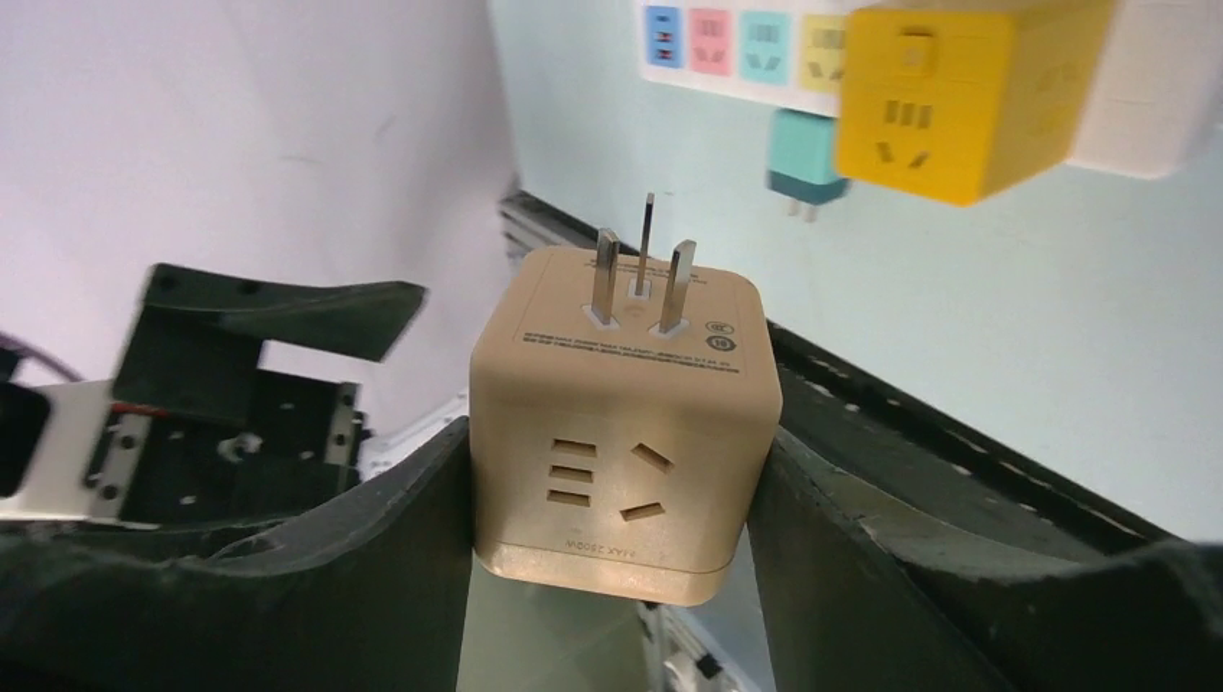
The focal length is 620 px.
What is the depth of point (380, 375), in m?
0.808
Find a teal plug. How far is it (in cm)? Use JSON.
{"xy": [804, 179], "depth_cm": 33.8}
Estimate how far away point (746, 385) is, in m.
0.108
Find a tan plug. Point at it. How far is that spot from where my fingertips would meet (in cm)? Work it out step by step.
Where the fingertips would meet: at (614, 420), depth ≈ 14.9 cm
Tan plug: at (626, 389), depth ≈ 10.6 cm
Forward = object depth - fingertip depth = 10.6 - 14.9 = -4.3 cm
Right of the fingertips ≈ 0.2 cm
Down from the fingertips ≈ -1.0 cm
Total distance = √(forward² + right² + down²) = √((-4.3)² + 0.2² + (-1.0)²) = 4.4 cm
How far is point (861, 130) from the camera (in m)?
0.225
